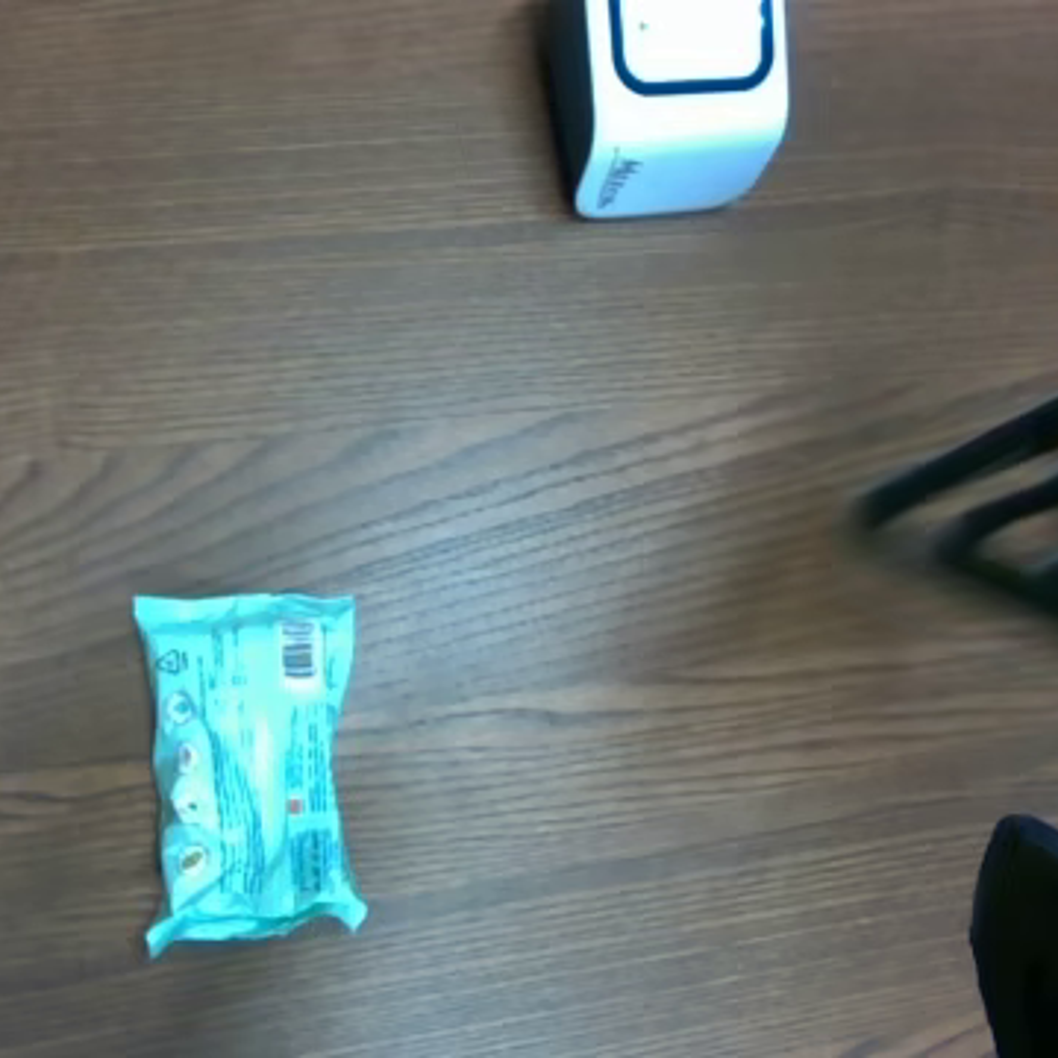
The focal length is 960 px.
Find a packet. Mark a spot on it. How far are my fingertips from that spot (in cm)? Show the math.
Where the fingertips would meet: at (451, 870), depth ≈ 9.5 cm
Packet: at (251, 650), depth ≈ 36.9 cm
Forward = object depth − fingertip depth = 36.9 − 9.5 = 27.4 cm
Right of the fingertips ≈ -8.0 cm
Down from the fingertips ≈ 1.2 cm
Distance = √(forward² + right² + down²) = √(27.4² + (-8.0)² + 1.2²) = 28.6 cm
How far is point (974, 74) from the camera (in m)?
0.51
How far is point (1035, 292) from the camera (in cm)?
48.7
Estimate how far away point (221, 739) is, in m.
0.36
